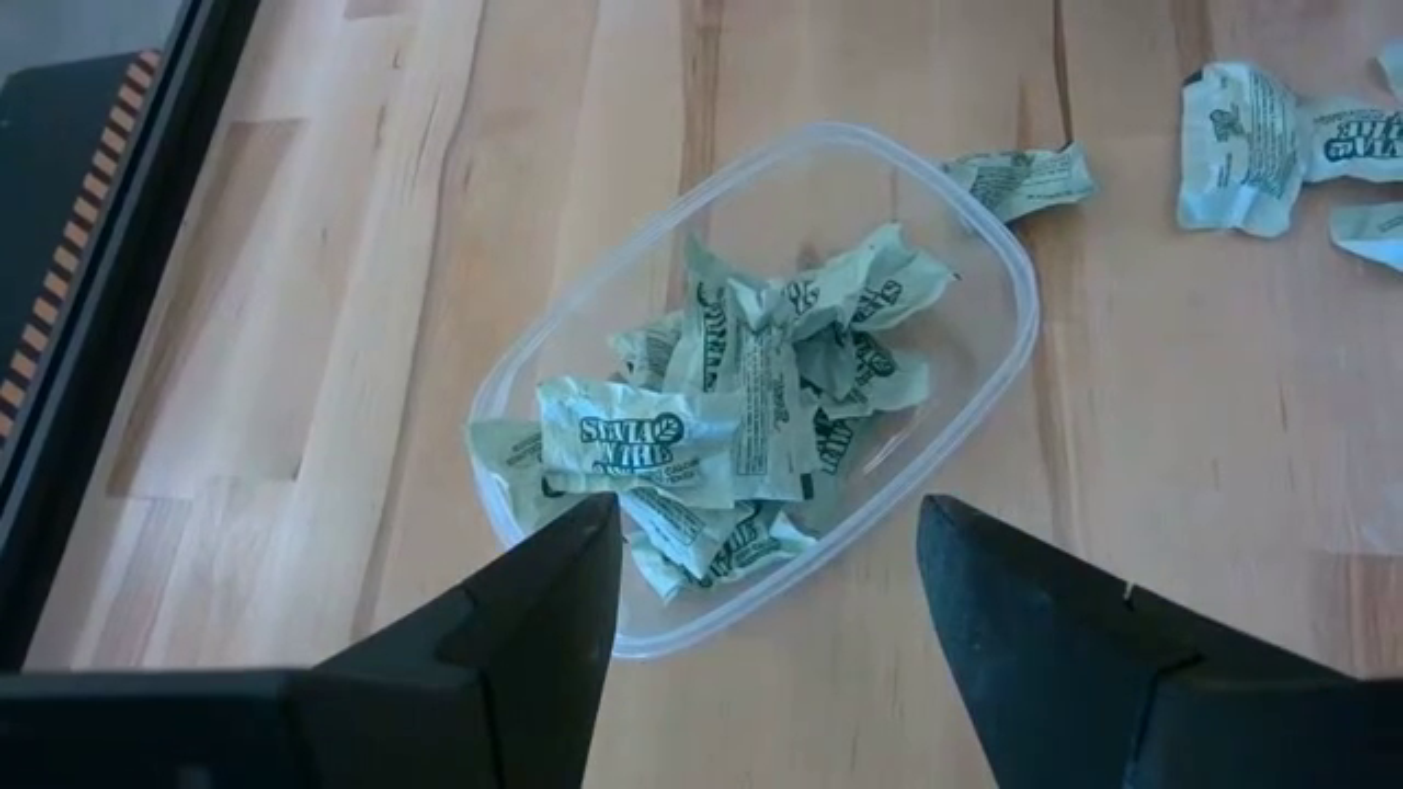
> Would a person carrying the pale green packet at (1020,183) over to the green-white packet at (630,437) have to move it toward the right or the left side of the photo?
left
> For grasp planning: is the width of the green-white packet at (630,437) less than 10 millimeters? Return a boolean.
False
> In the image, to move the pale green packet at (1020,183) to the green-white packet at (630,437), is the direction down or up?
down
